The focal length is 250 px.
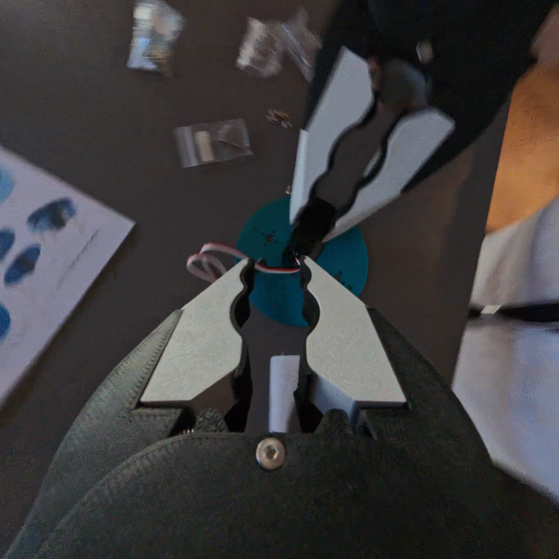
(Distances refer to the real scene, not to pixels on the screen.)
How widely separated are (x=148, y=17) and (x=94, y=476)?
331mm

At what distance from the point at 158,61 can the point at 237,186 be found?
5.61 inches

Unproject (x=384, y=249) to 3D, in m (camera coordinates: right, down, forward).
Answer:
(0.099, -0.028, 0.231)

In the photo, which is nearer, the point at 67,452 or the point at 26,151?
the point at 67,452

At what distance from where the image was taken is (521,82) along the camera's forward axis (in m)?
1.76

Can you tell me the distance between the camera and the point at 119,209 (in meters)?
0.22

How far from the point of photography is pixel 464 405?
11.05 inches

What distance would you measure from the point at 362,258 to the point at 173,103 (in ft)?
0.76

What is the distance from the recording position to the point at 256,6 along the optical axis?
0.26 m

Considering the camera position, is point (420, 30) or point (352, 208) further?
point (352, 208)

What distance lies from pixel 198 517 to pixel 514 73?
7.71 inches

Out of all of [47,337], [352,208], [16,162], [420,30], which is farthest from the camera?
[16,162]

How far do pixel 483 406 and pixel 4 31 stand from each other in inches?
24.05

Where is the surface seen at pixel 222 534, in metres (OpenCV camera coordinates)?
(-0.009, 0.042, 0.040)

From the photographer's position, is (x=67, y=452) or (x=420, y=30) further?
(x=420, y=30)

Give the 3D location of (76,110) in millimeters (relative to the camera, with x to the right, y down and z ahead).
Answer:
(-186, -156, 227)

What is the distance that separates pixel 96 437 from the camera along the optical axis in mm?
56

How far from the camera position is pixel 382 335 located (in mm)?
82

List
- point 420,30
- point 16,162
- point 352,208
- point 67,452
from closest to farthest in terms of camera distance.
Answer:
point 67,452 → point 420,30 → point 352,208 → point 16,162

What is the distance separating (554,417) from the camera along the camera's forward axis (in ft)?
0.73

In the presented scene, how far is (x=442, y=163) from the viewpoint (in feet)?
0.46

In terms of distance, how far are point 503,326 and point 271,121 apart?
0.33 metres

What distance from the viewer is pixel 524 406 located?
24.2 cm
